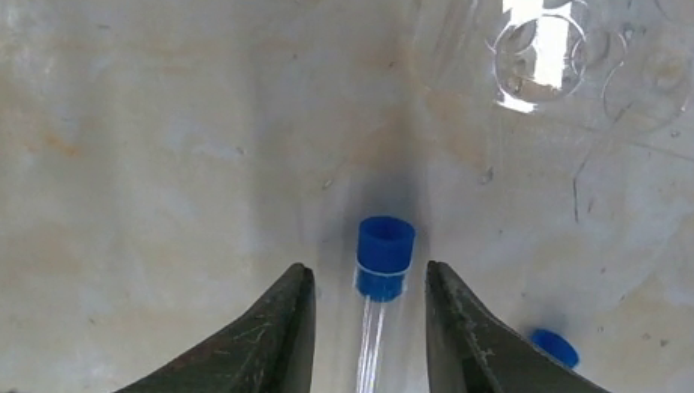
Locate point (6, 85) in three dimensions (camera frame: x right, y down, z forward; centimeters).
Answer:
(-7.2, -2.4, 14.2)

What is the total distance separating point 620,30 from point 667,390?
101 millimetres

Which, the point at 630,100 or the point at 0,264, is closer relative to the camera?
the point at 630,100

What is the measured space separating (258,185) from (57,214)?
0.157 feet

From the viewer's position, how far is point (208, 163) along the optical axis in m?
0.148

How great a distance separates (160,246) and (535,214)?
3.51 inches

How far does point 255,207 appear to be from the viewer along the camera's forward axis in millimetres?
153

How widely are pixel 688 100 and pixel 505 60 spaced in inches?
1.65

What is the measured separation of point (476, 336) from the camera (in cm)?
9.8

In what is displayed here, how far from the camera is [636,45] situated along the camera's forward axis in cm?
13.2

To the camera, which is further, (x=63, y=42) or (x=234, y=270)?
(x=234, y=270)

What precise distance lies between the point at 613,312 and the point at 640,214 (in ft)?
0.092

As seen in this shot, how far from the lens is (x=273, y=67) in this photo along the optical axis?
138 millimetres

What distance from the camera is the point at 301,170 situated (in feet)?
0.486

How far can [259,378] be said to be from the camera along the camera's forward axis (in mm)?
85

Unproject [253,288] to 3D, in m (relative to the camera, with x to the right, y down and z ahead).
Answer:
(-0.023, 0.023, 0.163)

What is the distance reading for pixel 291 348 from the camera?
0.103 metres

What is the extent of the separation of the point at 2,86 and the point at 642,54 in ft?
0.447

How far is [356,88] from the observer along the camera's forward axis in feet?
0.457

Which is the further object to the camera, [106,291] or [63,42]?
[106,291]

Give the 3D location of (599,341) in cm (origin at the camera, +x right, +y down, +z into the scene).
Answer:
(6.6, 3.8, 16.6)
